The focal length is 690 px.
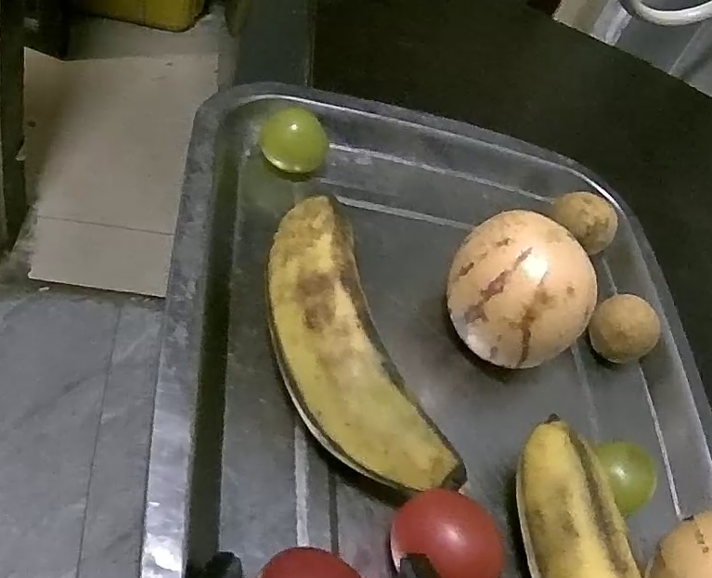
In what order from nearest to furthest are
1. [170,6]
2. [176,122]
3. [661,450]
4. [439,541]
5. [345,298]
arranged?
[439,541] < [345,298] < [661,450] < [176,122] < [170,6]

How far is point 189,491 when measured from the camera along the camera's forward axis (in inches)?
6.43

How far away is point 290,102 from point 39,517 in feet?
2.62

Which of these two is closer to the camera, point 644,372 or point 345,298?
point 345,298

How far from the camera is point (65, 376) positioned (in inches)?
39.28

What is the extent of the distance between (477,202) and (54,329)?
924mm

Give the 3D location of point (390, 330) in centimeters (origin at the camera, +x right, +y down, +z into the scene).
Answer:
(1.2, 1.4, 23.8)

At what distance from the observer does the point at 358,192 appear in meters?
0.28

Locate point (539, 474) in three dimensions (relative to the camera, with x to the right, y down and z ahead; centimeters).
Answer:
(5.4, 5.2, 18.9)

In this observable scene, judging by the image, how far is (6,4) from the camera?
0.78m

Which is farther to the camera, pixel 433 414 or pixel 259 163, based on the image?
pixel 259 163

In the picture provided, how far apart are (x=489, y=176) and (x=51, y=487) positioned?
0.82 metres

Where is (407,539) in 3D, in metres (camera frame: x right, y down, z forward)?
(0.014, 0.064, 0.169)

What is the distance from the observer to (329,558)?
14.8 cm

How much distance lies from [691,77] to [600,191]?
1.866 feet

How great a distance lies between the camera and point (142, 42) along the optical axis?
5.221 ft

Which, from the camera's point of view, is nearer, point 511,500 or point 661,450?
point 511,500

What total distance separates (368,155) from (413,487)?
0.16 meters

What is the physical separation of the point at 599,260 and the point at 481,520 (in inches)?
6.87

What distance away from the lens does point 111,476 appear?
0.92m

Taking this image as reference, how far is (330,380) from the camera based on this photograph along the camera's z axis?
185 millimetres

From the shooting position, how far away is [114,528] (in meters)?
0.88

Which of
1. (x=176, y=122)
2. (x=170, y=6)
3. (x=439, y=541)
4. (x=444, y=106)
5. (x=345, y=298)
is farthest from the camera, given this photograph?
(x=170, y=6)
